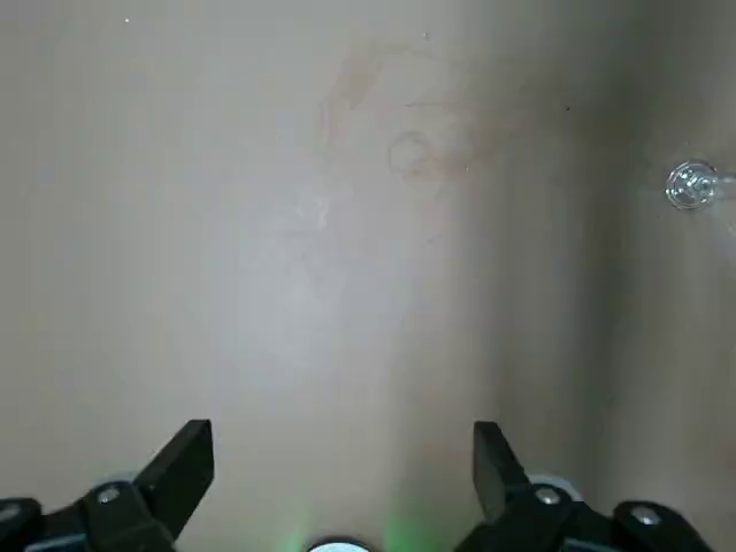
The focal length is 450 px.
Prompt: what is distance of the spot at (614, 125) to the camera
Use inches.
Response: Maybe 21.0 inches.

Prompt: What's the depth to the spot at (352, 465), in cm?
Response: 67.0 centimetres or so.

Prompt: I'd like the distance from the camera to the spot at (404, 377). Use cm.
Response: Estimated at 63.1 centimetres.

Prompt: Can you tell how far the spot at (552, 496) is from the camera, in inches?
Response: 3.7 inches, roughly.

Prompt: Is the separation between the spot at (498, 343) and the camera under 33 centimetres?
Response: No.

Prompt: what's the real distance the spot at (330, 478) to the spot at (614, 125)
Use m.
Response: Looks like 0.622 metres.

